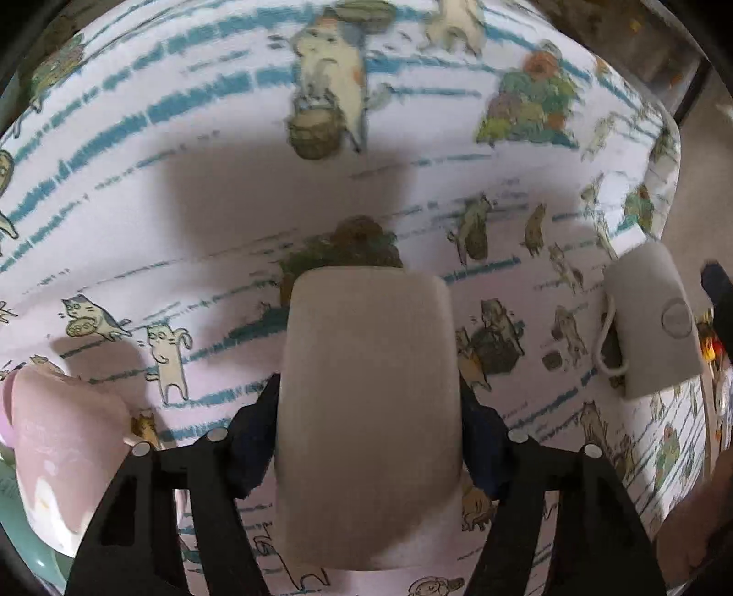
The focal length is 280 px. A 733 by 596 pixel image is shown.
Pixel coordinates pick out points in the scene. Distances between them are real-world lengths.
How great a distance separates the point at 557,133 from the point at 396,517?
19.8 cm

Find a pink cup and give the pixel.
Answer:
(63, 453)

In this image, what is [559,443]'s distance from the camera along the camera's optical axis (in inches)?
5.29

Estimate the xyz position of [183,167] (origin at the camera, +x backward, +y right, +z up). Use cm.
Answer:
(-6.5, -5.5, 4.2)

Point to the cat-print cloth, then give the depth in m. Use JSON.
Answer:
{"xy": [228, 193], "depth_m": 0.083}

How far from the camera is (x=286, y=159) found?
8.2 centimetres

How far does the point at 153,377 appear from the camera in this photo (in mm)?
134

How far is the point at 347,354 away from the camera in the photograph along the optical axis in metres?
0.08

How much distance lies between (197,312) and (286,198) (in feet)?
0.29

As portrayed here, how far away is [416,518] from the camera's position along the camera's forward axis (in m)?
0.07

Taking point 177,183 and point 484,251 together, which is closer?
point 177,183

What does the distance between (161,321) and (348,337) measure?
0.12m

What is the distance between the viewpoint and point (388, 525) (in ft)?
0.21

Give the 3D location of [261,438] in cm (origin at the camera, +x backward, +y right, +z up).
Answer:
(-7.7, -3.2, -4.1)

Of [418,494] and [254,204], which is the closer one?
[418,494]

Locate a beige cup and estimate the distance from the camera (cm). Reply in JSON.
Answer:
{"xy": [369, 407], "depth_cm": 7.8}

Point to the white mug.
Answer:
(655, 321)

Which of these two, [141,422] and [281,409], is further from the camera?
[141,422]

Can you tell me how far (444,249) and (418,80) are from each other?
0.12 m

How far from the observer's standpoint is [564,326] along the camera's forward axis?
0.549 feet

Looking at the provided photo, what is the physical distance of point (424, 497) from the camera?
0.07m
